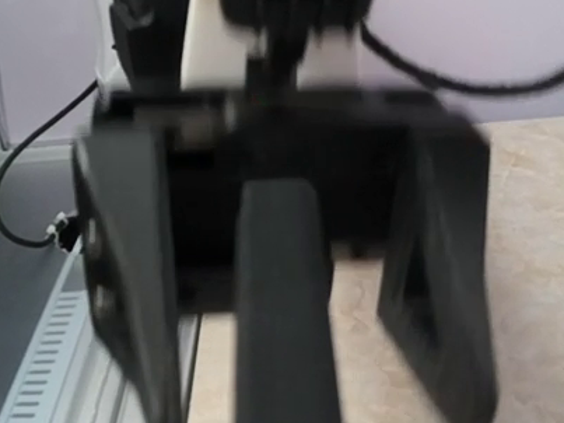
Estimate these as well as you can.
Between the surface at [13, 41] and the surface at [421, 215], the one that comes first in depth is the surface at [421, 215].
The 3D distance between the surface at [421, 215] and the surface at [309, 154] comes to 33 millimetres.
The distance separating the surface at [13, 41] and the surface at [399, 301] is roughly 720 millimetres.
